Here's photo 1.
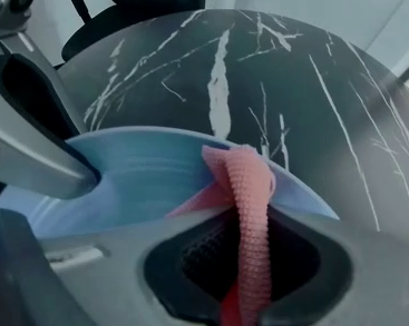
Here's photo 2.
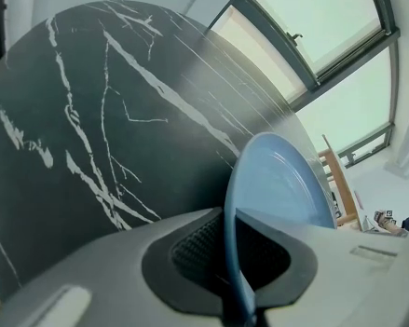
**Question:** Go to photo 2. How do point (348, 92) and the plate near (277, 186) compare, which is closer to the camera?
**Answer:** plate near (277, 186)

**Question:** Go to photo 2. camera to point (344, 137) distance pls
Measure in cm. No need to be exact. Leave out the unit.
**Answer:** 132

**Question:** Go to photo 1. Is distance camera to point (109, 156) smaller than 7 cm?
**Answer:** no

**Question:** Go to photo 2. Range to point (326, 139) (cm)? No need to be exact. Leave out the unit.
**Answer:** 89

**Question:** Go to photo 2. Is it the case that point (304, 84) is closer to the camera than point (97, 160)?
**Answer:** no

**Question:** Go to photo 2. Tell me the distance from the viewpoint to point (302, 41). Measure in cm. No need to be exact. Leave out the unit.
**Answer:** 56

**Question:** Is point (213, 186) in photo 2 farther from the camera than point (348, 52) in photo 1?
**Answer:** no

